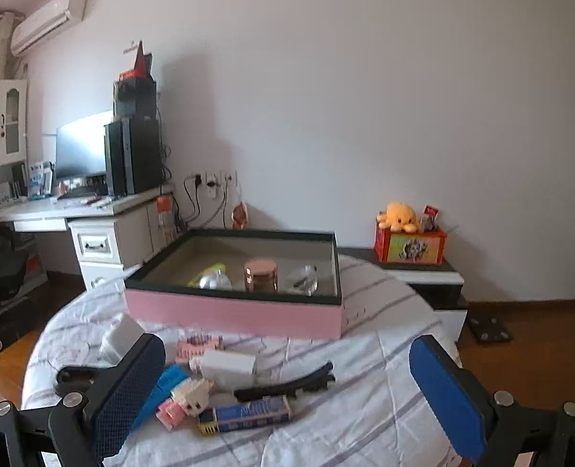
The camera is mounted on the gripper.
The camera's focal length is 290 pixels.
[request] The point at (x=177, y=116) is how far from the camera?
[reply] Its depth is about 1.41 m.
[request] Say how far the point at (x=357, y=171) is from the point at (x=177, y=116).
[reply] That's roughly 0.99 m.
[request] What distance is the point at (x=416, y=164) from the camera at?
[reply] About 1.35 m from the camera.
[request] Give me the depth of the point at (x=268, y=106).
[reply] 1.36 m from the camera.
